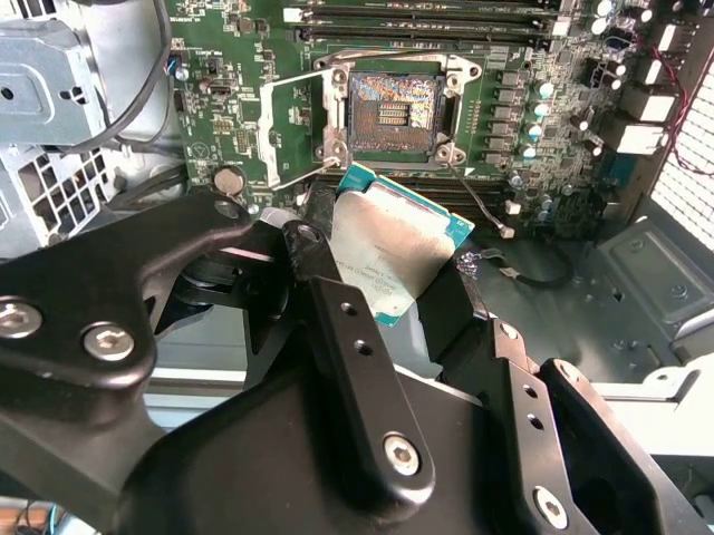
Q: Camera-to-spot at (32,353) range (centimeters)? Just the number.
A: 5.7
Q: the spot at (213,157) further than 50 centimetres from cam
A: No.
Q: When you look at this picture and think about how far things are from the camera, which would you say is nearer, the spot at (249,171) or the spot at (542,450)?
A: spot at (542,450)
Q: What's the camera depth reading for the spot at (703,372) (centimeters)? Just the number.
A: 20.9
Q: Now find how far the spot at (491,242) is from the spot at (111,421). Answer in centimeters. Just the number.
A: 31.0
